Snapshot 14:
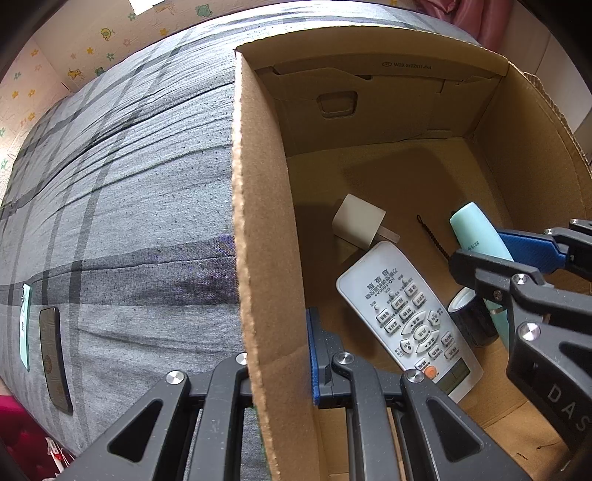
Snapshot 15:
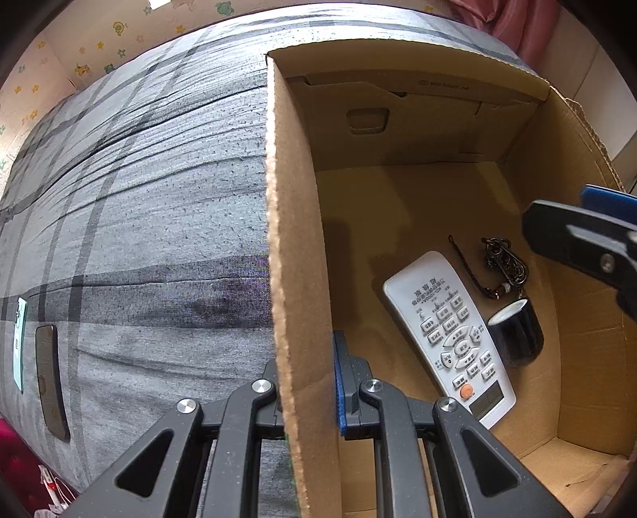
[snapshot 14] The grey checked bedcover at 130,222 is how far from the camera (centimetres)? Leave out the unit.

19.5

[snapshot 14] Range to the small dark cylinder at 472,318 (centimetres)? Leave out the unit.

10.4

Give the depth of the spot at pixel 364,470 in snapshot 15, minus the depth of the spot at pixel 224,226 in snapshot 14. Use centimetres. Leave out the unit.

-5.4

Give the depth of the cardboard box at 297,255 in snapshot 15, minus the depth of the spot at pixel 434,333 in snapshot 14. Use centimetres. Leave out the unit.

-4.7

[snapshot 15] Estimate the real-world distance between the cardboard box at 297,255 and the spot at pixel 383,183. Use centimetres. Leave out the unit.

14.4

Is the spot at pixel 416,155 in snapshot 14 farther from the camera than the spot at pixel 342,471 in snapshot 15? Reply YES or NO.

YES

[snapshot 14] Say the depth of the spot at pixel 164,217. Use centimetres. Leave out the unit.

18.9

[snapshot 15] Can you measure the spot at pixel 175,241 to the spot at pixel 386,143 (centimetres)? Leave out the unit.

19.1

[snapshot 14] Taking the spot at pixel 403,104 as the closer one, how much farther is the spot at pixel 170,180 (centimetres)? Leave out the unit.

6.9

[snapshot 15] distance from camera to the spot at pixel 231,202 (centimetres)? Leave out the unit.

19.2

